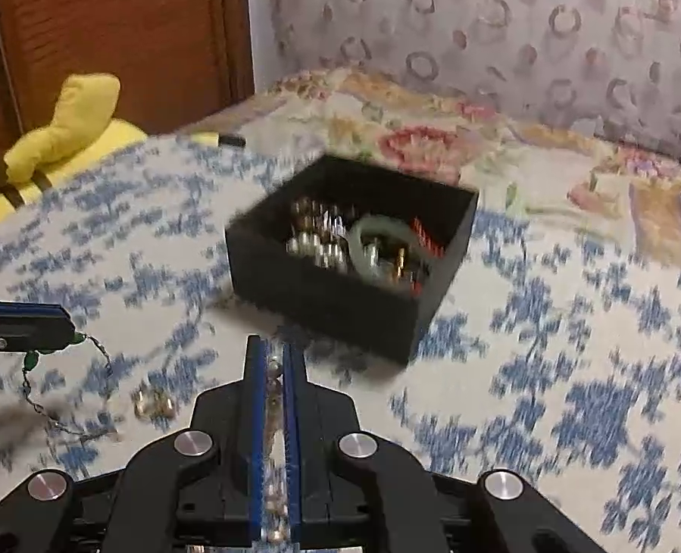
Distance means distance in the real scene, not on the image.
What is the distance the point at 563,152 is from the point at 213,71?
3.468ft

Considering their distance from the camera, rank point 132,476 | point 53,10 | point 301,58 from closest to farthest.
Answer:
point 132,476 < point 53,10 < point 301,58

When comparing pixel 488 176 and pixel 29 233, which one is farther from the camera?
pixel 488 176

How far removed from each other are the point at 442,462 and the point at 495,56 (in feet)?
6.646

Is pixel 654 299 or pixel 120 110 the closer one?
pixel 654 299

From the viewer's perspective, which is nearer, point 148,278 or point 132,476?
point 132,476

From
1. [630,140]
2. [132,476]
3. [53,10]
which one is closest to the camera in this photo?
[132,476]

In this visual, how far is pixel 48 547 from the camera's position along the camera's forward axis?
0.166 ft

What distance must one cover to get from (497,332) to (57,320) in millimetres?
258

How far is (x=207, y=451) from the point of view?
79 mm

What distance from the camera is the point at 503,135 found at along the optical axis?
4.048ft

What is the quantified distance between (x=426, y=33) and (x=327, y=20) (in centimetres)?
49.3

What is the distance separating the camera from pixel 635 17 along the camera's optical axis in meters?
1.441

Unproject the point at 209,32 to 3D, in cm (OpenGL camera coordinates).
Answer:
(-37.2, 71.8, -120.5)

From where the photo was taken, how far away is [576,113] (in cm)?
181.9

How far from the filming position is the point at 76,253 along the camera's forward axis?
346 mm

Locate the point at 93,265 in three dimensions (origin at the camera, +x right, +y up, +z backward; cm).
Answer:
(-19.4, 0.6, -33.3)

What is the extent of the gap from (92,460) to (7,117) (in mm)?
881

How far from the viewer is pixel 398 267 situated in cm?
33.6

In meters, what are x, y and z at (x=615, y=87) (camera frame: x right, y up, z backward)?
(1.235, 0.775, -1.663)

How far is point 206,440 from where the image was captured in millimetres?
81

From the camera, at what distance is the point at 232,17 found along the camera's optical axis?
1.279m

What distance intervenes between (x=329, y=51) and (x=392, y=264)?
6.885ft
